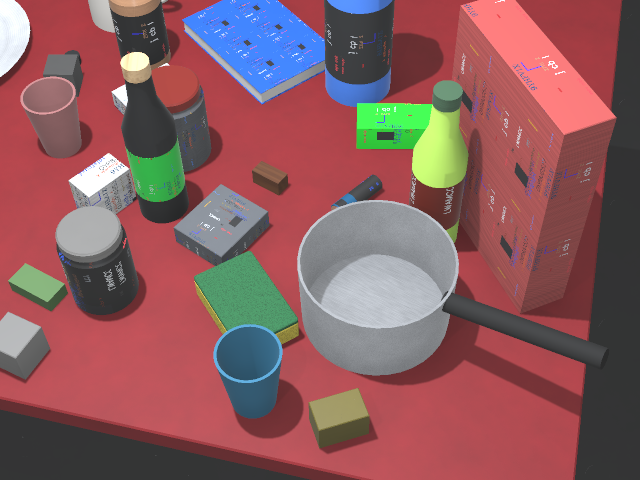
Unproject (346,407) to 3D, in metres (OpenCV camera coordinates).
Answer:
(0.027, 0.169, 1.017)

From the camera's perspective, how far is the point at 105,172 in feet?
3.932

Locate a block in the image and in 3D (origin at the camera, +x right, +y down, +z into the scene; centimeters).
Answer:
[339,417], at (2.0, 17.8, 101.0)

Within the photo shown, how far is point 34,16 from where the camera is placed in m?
1.470

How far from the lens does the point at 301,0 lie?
4.869 ft

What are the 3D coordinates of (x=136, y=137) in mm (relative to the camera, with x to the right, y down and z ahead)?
(-202, -113, 1111)

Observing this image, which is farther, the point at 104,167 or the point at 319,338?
the point at 104,167

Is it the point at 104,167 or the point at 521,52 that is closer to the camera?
the point at 521,52

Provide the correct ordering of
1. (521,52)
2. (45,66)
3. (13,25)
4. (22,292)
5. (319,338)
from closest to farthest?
(521,52)
(319,338)
(22,292)
(45,66)
(13,25)

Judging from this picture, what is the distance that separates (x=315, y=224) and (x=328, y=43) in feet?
1.000

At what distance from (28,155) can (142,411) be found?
0.417 m

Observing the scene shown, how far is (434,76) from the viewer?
137.8 cm

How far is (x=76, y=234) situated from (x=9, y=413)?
108.6cm

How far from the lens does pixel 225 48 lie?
1389 mm

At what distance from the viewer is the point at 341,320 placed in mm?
1015

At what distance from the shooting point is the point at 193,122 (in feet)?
3.978

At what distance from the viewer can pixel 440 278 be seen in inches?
44.74

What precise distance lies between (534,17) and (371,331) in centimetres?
65.4
